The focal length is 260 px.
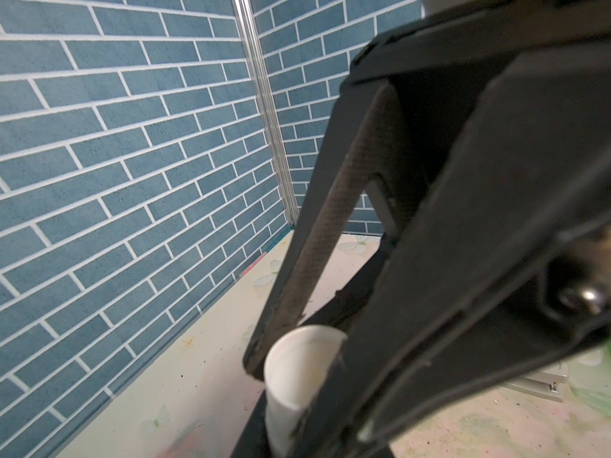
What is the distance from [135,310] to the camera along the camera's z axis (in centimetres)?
50.1

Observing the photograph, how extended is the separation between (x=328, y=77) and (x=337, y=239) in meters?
0.682

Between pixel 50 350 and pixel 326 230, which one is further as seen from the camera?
pixel 50 350

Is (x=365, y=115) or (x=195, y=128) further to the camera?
(x=195, y=128)

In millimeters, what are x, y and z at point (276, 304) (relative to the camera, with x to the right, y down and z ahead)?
(-8, 19, 67)

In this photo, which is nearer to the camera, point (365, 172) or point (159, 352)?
point (365, 172)

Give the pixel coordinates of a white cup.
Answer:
[294, 357]

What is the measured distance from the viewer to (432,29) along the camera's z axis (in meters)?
0.070

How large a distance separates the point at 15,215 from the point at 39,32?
0.798 ft

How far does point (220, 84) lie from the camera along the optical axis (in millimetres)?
645

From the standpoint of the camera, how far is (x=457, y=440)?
0.932 ft

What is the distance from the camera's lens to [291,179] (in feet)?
2.787

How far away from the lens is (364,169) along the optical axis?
0.231ft

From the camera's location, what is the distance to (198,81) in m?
0.596

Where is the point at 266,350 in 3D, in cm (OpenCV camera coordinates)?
(-1.1, 3.1, 6.8)

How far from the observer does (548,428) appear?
0.276m

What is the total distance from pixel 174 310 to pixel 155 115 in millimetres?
379

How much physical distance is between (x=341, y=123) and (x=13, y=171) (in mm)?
510
